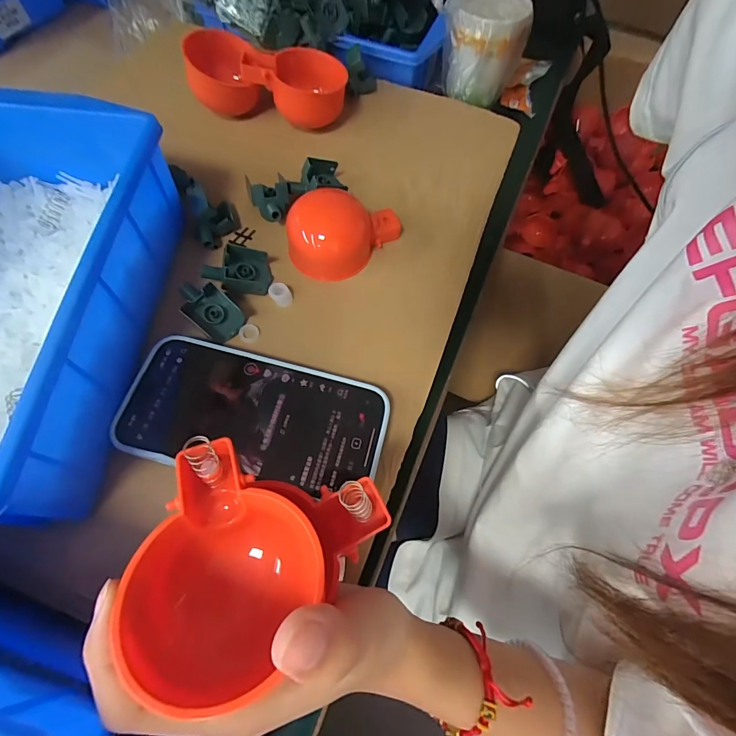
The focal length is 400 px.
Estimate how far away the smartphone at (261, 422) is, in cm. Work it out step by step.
Edge pixels: (129, 389), (381, 451)
Real span parallel to the image plane ≈ 15.2 cm
Span in the image = sqrt((381 - 129)^2 + (451 - 389)^2) = 260 px
Distance from the camera = focal length * real span / span in the image = 400 * 15.2 / 260 = 23.4 cm
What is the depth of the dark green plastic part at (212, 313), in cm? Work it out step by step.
Edge pixels: (183, 285), (238, 334)
Real span parallel to the image plane ≈ 4.9 cm
Span in the image = sqrt((238 - 183)^2 + (334 - 285)^2) = 74 px
Distance from the camera = focal length * real span / span in the image = 400 * 4.9 / 74 = 26.5 cm
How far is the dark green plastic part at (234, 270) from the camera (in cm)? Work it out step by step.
Edge pixels: (204, 265), (271, 283)
Real span parallel to the image plane ≈ 4.7 cm
Span in the image = sqrt((271 - 204)^2 + (283 - 265)^2) = 69 px
Distance from the camera = focal length * real span / span in the image = 400 * 4.7 / 69 = 27.2 cm
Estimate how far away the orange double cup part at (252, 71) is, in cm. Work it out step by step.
Edge pixels: (183, 62), (345, 94)
Real span parallel to the image plane ≈ 13.9 cm
Span in the image = sqrt((345 - 183)^2 + (94 - 62)^2) = 165 px
Distance from the camera = focal length * real span / span in the image = 400 * 13.9 / 165 = 33.7 cm
